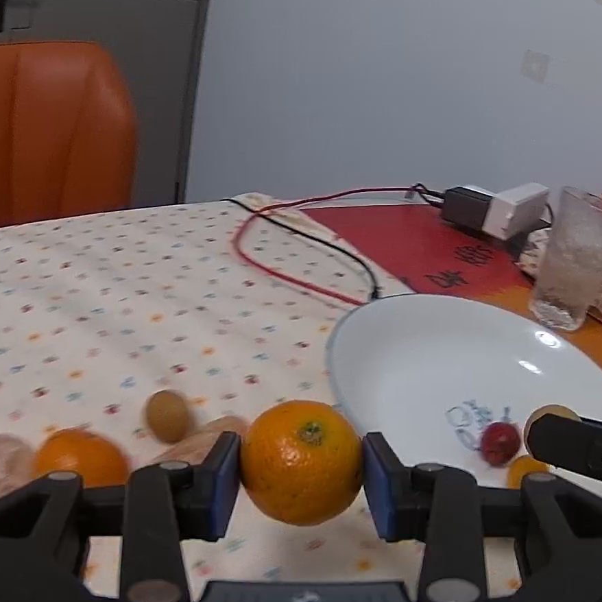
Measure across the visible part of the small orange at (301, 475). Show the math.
True size ≈ 3.5 cm
Endpoints: (301, 400), (301, 525)
Apparent size = 525 − 400 = 125 px
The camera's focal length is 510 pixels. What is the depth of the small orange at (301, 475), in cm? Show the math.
Depth = focal length × true size ÷ apparent size = 510 × 3.5 ÷ 125 = 14.3 cm
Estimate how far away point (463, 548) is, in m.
0.071
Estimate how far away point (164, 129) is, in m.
1.830
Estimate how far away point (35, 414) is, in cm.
25.2
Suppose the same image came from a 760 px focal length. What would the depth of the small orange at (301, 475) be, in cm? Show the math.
Depth = focal length × true size ÷ apparent size = 760 × 3.5 ÷ 125 = 21.3 cm
